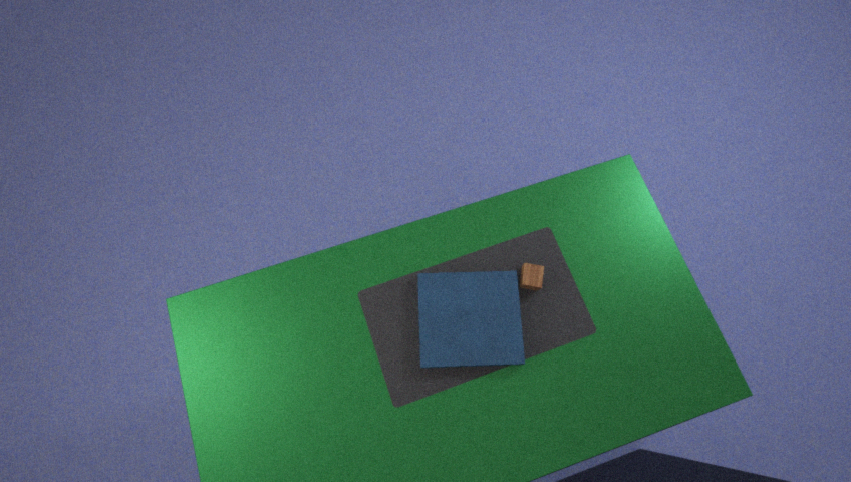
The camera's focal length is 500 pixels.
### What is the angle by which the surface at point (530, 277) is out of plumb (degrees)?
90°.

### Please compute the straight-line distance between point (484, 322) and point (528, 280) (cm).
13 centimeters.

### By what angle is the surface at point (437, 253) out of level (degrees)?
0°.

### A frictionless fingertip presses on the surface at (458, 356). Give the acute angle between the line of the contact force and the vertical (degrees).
0°.

